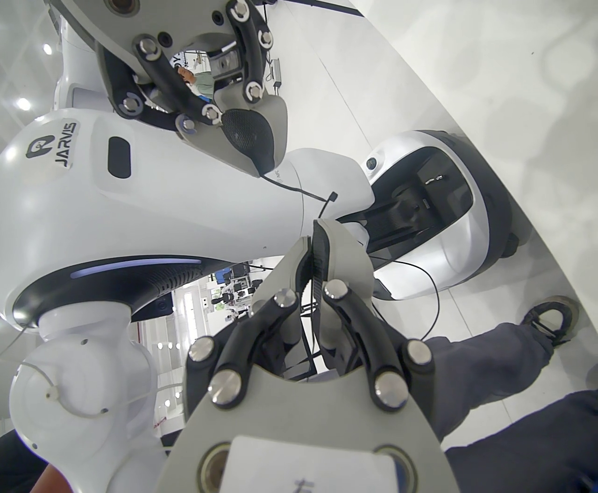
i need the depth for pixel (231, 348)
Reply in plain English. Roughly 68 mm.
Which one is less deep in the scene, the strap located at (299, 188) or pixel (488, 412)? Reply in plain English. It's the strap located at (299, 188).
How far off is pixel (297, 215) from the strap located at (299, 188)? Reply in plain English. They're about 50 mm apart.
